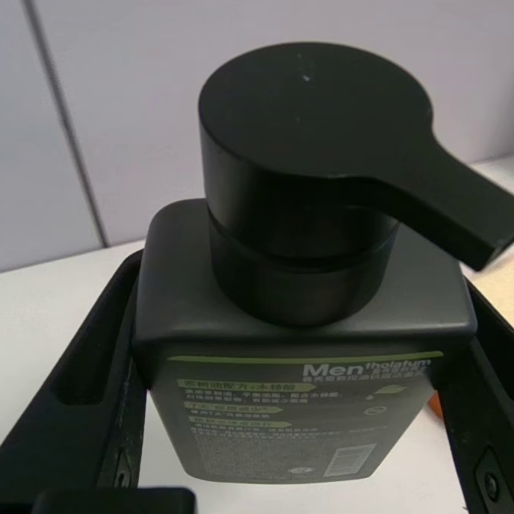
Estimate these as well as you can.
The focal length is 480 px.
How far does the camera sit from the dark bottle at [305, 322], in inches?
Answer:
3.4
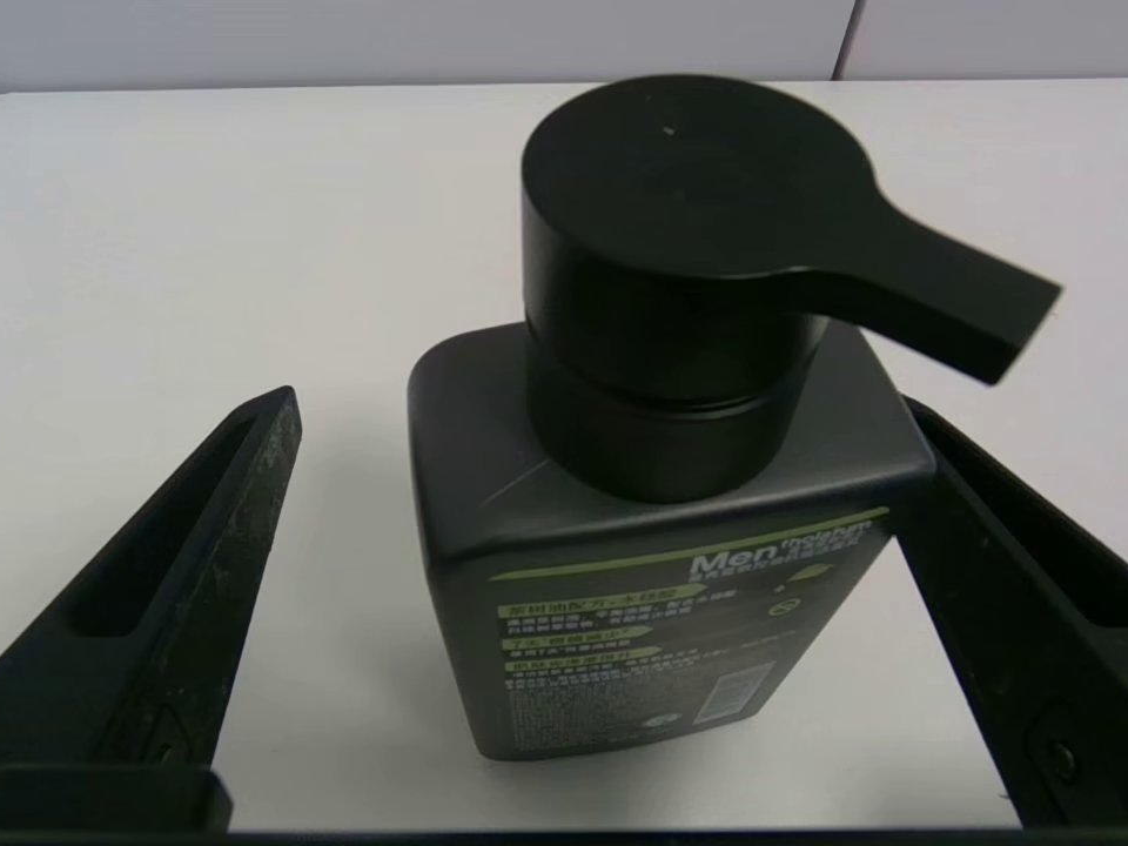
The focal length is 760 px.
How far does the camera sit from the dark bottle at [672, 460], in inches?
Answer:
3.2
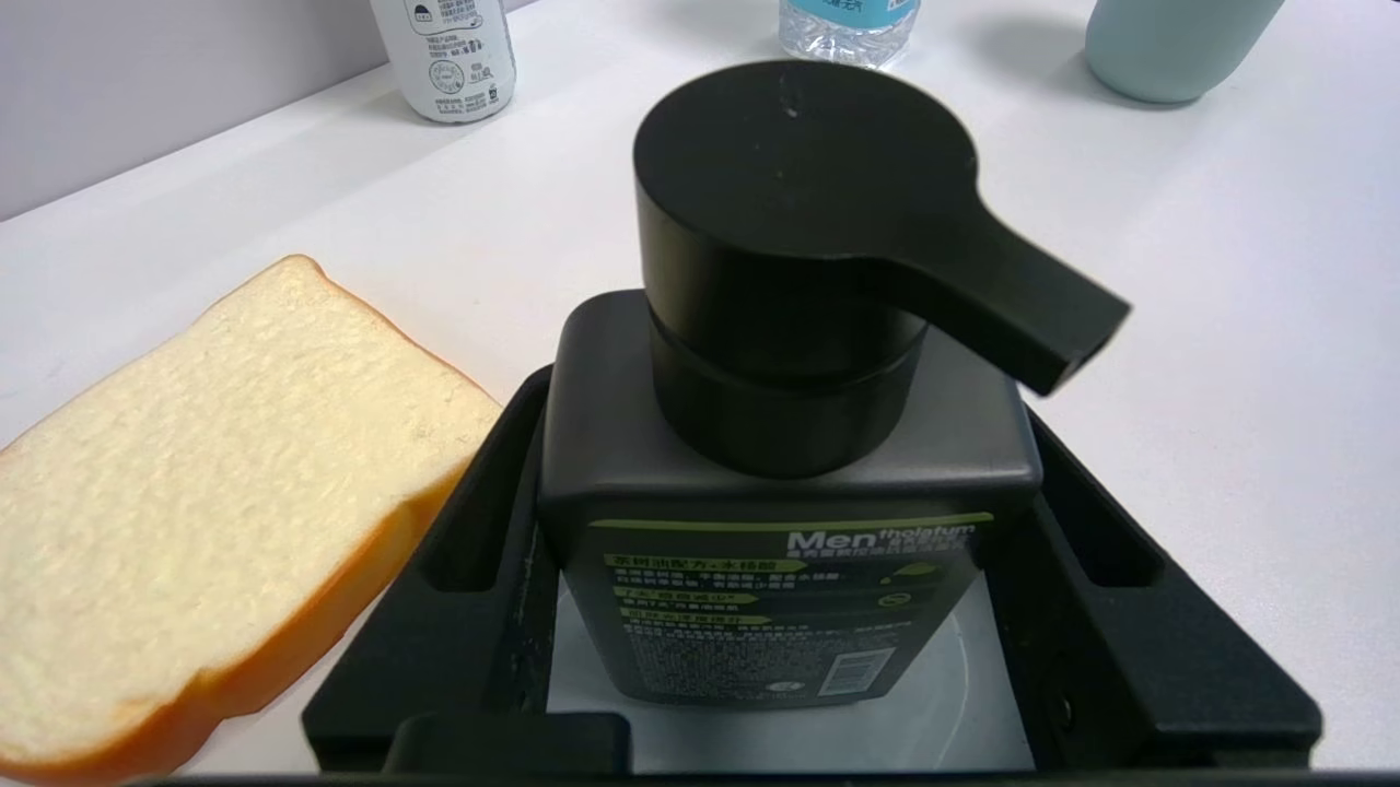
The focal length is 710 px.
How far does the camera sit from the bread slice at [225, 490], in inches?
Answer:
7.1
